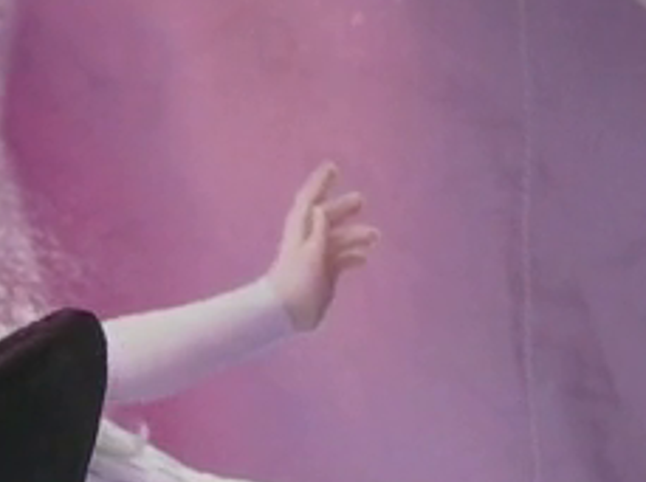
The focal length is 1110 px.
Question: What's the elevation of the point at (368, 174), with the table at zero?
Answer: Approx. 0 cm.

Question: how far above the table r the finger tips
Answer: Approx. 5 cm.

